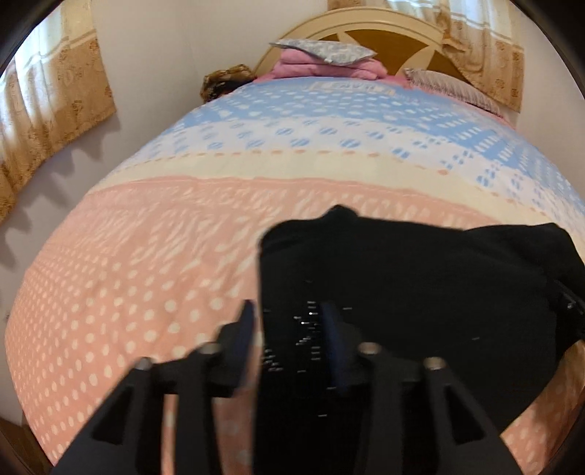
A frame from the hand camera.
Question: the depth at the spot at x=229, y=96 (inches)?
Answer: Somewhere near 26.1 inches.

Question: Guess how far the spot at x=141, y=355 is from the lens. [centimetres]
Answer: 11.3 centimetres, roughly.

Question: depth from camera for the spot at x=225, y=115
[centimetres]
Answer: 44.7 centimetres from the camera.

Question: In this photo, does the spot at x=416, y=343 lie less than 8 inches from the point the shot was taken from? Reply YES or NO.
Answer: YES

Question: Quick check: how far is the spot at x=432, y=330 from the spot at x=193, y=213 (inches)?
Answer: About 8.7 inches.

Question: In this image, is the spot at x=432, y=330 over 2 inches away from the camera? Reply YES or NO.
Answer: YES

